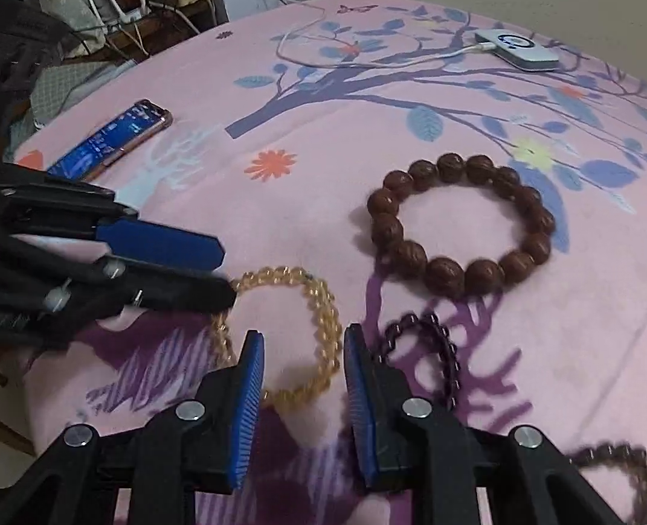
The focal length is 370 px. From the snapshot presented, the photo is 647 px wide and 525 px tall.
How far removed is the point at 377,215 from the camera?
6.87 inches

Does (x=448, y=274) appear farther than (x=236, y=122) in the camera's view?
No

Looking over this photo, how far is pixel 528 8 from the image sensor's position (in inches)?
12.85

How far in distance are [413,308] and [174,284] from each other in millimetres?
96

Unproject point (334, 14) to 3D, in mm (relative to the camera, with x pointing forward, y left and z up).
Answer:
(443, -22, 352)

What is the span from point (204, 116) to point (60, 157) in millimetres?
169

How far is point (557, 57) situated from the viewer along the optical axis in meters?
0.28

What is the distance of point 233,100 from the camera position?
0.969 feet

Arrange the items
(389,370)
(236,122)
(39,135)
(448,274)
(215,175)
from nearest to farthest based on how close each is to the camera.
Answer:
(389,370) → (448,274) → (215,175) → (236,122) → (39,135)

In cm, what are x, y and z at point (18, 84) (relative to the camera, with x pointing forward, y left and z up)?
(9.7, 12.0, 7.0)

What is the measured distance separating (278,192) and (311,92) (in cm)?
12.6

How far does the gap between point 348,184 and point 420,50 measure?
0.22 meters

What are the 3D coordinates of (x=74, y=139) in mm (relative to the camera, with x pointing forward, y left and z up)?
(321, 271, 134)

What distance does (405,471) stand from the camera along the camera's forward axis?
0.219 ft

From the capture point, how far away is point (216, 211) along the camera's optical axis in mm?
208

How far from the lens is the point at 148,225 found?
151mm

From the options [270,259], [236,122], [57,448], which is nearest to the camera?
[57,448]

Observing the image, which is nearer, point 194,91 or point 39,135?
point 194,91

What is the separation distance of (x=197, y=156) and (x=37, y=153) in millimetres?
259

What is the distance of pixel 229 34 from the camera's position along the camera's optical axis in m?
0.45

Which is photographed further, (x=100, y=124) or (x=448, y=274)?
(x=100, y=124)

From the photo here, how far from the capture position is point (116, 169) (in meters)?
0.26
